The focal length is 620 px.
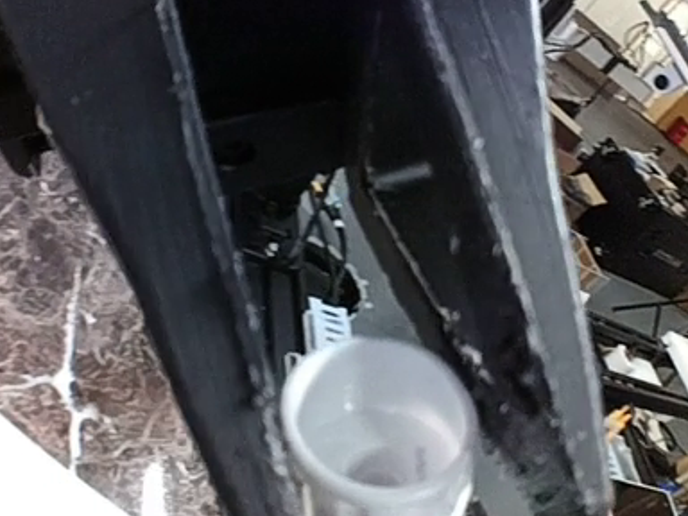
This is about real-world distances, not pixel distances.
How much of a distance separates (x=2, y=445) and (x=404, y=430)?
12.97 inches

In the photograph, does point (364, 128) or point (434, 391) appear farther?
point (364, 128)

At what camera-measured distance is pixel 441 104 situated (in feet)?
0.189

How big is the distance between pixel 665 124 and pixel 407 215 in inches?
232.90

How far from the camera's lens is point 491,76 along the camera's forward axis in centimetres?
5.6

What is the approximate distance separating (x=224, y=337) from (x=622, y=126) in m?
5.304

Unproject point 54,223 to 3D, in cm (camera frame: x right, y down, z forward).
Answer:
(-22.5, -2.3, 44.2)

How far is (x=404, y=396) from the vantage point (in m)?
0.070

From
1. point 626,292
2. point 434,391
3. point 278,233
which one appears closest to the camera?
point 434,391

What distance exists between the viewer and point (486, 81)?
5.6cm

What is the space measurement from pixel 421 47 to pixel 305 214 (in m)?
0.580

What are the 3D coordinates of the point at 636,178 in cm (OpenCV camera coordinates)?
(176.6, -45.6, 340.2)

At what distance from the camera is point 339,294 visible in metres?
0.591

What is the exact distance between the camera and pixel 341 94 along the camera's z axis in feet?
0.334

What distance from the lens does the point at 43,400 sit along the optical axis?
34.8 centimetres

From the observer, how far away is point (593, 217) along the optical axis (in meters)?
3.504

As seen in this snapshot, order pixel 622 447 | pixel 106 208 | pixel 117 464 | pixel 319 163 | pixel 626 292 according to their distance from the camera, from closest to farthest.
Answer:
pixel 106 208 → pixel 319 163 → pixel 117 464 → pixel 622 447 → pixel 626 292

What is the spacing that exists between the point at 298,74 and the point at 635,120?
544.1 centimetres

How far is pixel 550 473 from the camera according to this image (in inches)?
2.19

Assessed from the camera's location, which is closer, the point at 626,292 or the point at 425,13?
the point at 425,13

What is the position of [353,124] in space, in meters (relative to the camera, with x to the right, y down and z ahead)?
(0.002, -0.022, 0.101)

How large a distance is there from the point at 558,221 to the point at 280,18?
5.3 cm
